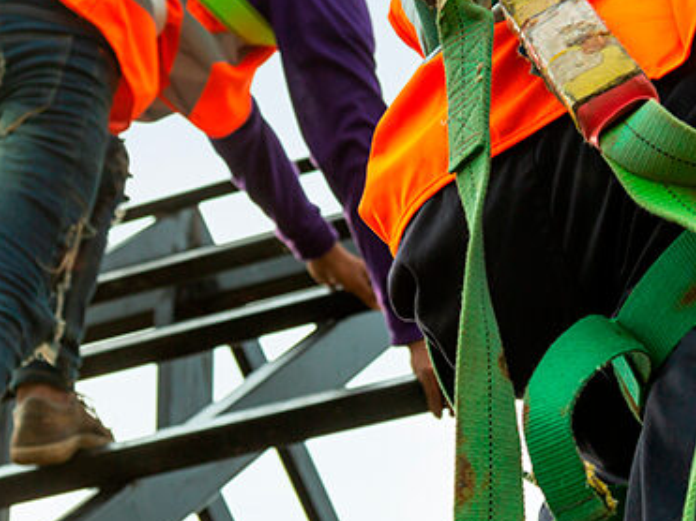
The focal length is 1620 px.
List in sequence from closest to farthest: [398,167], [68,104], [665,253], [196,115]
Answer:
1. [665,253]
2. [398,167]
3. [68,104]
4. [196,115]

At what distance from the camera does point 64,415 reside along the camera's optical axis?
2.96 metres

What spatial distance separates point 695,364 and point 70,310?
2144 mm

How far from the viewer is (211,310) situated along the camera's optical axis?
4.28 metres

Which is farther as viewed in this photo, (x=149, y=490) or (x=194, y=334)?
(x=194, y=334)

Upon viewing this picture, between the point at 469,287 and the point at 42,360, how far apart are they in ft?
6.52

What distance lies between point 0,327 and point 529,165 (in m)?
1.34

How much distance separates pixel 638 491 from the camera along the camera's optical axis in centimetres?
118

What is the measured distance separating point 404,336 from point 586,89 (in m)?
1.63

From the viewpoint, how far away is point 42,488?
285cm

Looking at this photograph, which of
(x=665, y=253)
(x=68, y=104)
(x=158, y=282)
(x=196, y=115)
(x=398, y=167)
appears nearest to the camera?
(x=665, y=253)

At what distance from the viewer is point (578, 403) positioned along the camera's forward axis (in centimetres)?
131

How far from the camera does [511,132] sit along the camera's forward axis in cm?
137

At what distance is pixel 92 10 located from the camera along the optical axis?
9.17 feet

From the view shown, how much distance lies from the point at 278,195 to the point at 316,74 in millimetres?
462

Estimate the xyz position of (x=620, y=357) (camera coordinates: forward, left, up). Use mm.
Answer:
(1196, -198, -70)

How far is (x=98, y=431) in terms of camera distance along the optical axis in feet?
9.78

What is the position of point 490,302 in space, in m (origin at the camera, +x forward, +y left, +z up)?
(1.26, -0.11, -0.03)

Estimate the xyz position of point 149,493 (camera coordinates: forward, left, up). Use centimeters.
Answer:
(291, 35, -41)

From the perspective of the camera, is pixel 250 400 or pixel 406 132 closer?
pixel 406 132

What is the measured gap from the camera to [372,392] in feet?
8.59

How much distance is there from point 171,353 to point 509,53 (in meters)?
2.39

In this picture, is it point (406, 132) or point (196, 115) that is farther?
point (196, 115)
